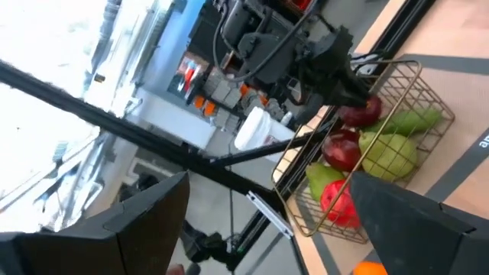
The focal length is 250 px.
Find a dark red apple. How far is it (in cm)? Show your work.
Location: (357, 117)
Opposite edges: (343, 120), (381, 107)
Size in pixels = √((381 − 343)² + (120 − 107)²) = 40 px
True size ≈ 6.9 cm
Distance from the camera = focal length × true size ÷ size in pixels = 250 × 6.9 ÷ 40 = 43.1 cm
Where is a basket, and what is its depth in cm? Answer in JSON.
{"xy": [308, 216], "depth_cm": 55.8}
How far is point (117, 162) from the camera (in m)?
4.535
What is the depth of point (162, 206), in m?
0.079
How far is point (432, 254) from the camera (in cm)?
6.5
